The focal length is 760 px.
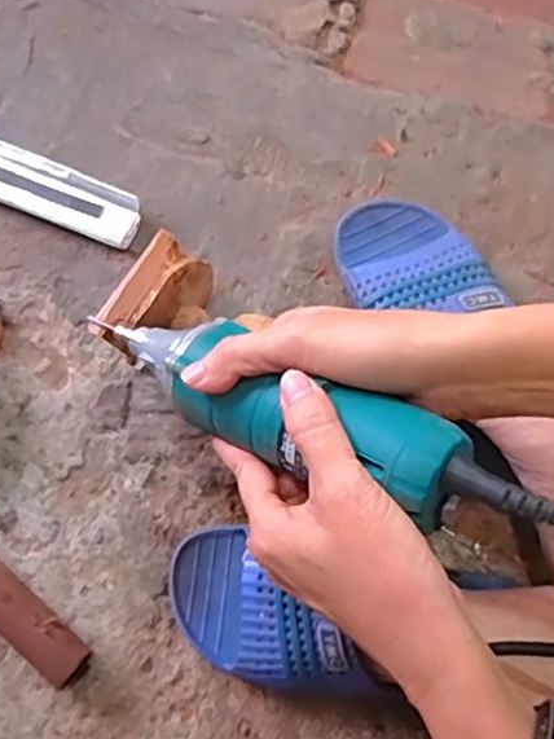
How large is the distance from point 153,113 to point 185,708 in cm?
40.4

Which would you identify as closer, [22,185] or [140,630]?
[140,630]

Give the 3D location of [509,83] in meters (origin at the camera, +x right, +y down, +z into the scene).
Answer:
(0.172, -0.212, 0.566)

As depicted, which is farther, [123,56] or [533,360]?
[123,56]

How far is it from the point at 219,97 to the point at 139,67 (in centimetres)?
6.4

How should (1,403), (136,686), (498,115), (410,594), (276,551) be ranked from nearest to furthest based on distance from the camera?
(410,594) → (276,551) → (136,686) → (1,403) → (498,115)

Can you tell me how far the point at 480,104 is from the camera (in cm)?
55.8

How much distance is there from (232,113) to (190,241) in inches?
4.05

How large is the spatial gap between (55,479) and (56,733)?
150 millimetres

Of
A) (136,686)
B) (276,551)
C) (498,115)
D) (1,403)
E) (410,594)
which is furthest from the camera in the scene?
(498,115)

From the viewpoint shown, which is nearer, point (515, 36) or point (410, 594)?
point (410, 594)

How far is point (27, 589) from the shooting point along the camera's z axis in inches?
17.84

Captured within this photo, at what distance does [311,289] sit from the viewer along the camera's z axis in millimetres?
525

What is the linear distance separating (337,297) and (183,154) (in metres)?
0.15

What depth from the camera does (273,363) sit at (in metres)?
0.34

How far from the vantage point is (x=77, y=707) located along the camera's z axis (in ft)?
1.46

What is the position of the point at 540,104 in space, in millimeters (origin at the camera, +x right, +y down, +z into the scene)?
(193, -194, 560)

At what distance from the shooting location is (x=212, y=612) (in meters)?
0.45

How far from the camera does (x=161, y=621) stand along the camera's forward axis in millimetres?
465

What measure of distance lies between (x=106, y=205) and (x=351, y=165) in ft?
0.58

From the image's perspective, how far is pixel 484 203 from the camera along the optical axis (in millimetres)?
542

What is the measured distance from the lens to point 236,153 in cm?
54.8

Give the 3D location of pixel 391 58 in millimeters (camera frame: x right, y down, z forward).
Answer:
(85, -232, 567)
